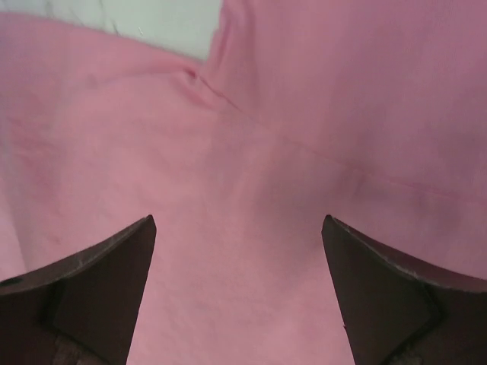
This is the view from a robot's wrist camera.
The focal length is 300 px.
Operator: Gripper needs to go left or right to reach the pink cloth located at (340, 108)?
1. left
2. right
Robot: 2
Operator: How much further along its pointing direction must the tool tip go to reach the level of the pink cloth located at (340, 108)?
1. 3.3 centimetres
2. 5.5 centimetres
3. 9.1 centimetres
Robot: 2
